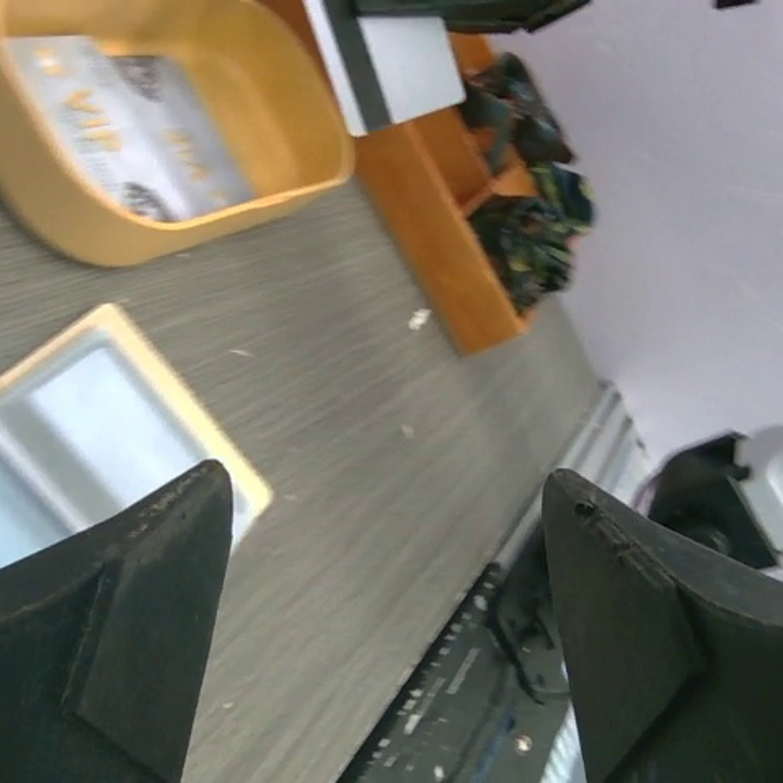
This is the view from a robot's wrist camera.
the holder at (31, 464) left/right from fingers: 12 cm left
